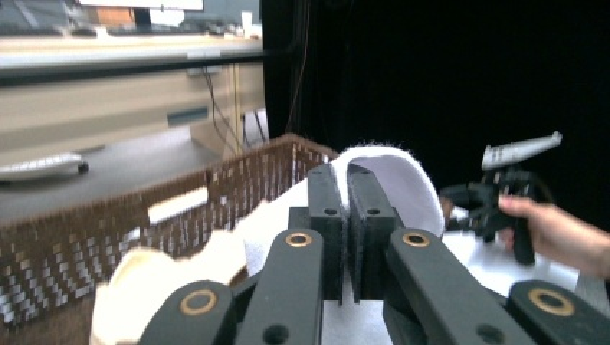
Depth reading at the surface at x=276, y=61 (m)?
Around 1.53 meters.

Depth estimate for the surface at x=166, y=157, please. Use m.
Looks like 2.03 meters.

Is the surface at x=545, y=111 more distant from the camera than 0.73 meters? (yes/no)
yes

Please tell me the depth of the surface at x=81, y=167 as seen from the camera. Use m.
Its depth is about 1.81 meters.

